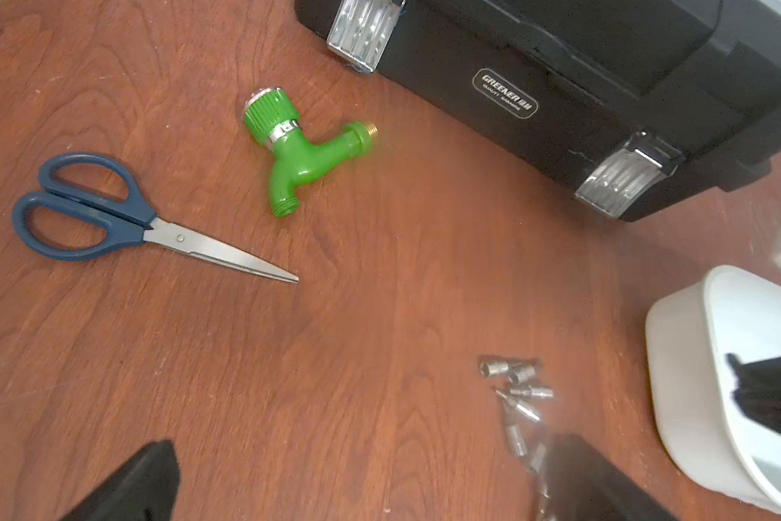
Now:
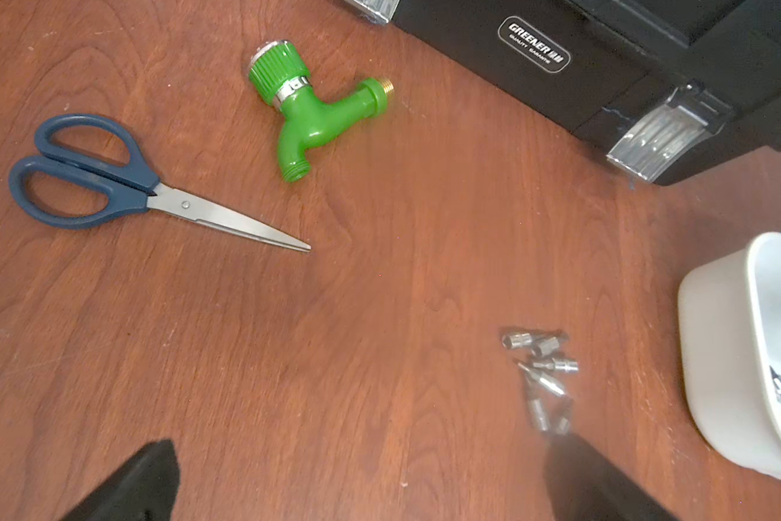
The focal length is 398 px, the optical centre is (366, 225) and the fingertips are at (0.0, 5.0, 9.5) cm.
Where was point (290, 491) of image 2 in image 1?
[276, 518]
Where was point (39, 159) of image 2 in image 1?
[42, 194]
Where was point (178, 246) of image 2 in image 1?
[172, 278]
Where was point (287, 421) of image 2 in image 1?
[273, 448]
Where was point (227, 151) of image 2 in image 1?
[221, 188]
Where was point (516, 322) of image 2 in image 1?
[494, 351]
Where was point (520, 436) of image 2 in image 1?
[499, 462]
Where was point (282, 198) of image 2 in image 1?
[271, 232]
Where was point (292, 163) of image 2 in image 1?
[282, 199]
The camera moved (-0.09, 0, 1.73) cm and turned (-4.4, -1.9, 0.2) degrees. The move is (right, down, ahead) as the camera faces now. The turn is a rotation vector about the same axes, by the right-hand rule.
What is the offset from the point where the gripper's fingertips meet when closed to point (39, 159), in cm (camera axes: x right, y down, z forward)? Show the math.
Match in image 1: (42, 194)
Lens distortion: small
With the camera's turn undone = (42, 194) rotated by (4.4, 1.9, -0.2) degrees = (61, 165)
Parallax in x = 61 - 39 = 22 px
Pixels from centre = 61 - 366 = -305 px
Depth = (focal length × move right - pixels from centre × move ahead) / parallax = (398 × (-0.09) - (-305) × 1.73) / 22 = (-35.82 - (-527.65)) / 22 = 491.83 / 22 = 22.4 cm
Right of the camera ≈ -18.4 cm
Down from the camera ≈ -3.5 cm
Offset = (right, down, depth) - fingertips = (-18.4, -3.5, 22.4) - (0.0, 5.0, 9.5) = (-18.4, -8.5, 12.9) cm
Between the fingers? no
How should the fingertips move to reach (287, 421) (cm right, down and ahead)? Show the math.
Match in image 1: (273, 448)
Lens distortion: small, but non-square pixels can throw off triangulation
Depth ≈ 22.4 cm
Right of the camera ≈ -4.4 cm
Down from the camera ≈ 10.3 cm
Offset = (right, down, depth) - fingertips = (-4.4, 10.3, 22.4) - (0.0, 5.0, 9.5) = (-4.4, 5.3, 12.9) cm
Between the fingers? no
